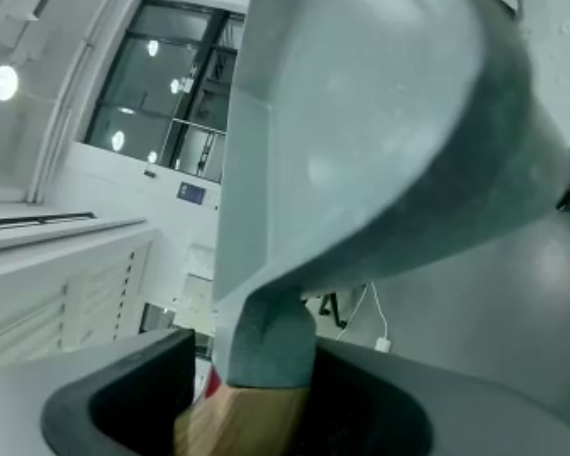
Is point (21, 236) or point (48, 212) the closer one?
point (21, 236)

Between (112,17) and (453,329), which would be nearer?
(453,329)

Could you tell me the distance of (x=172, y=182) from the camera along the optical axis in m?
3.762

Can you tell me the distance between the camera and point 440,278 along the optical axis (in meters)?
1.398

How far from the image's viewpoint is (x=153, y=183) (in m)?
3.699

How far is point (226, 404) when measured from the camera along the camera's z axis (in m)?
0.066

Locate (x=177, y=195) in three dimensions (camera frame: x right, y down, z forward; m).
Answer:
(-1.707, -0.505, 3.802)

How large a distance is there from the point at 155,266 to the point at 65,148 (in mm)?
2608

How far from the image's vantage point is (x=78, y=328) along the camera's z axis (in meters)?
2.246

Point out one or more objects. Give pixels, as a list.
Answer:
- handle [231,455]
- pan [363,83]

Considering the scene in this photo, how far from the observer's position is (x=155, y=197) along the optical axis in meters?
3.729

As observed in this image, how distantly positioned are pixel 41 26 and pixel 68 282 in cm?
401.6

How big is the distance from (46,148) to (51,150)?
9.4 cm

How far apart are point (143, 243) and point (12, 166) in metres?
2.567

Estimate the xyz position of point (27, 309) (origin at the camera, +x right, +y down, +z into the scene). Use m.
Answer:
(-2.253, 0.804, 1.572)

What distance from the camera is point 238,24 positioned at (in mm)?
3769

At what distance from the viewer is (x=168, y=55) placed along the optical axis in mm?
3612

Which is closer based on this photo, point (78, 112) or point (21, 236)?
point (21, 236)
